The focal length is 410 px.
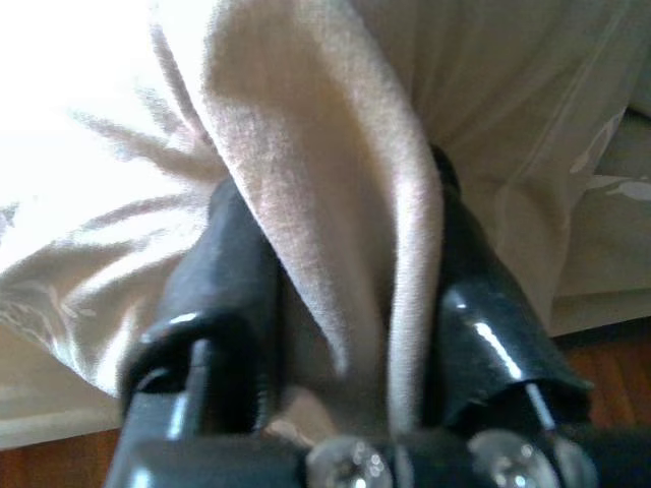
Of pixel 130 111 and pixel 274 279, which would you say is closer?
pixel 274 279

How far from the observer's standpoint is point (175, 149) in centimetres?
8.7

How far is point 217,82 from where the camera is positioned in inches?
2.23

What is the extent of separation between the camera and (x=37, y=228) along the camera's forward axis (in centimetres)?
10.9

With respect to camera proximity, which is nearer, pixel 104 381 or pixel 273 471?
pixel 273 471

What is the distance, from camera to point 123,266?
0.10m

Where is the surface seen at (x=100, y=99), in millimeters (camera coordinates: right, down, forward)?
(-51, -33, 94)

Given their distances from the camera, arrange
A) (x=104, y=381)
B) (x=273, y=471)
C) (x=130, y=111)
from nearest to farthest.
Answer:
(x=273, y=471) → (x=130, y=111) → (x=104, y=381)

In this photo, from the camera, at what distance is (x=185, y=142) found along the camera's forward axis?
84 mm

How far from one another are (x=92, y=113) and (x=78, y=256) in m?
0.04

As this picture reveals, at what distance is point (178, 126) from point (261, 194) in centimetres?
3.7

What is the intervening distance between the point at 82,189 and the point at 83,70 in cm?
2.9

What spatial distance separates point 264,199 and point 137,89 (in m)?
0.05

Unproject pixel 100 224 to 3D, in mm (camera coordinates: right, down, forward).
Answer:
(-55, -4, 102)

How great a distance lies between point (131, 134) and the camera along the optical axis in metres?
0.09

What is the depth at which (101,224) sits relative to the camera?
0.10 m

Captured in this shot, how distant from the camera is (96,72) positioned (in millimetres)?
94

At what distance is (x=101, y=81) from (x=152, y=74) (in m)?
0.02

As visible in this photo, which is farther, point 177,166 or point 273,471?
point 177,166

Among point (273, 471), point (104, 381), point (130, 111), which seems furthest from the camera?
point (104, 381)

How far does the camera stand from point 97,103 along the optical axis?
9.5 centimetres

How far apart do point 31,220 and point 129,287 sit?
3.5cm

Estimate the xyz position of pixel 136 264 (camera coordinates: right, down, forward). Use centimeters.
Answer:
(-4.5, 0.6, 9.9)
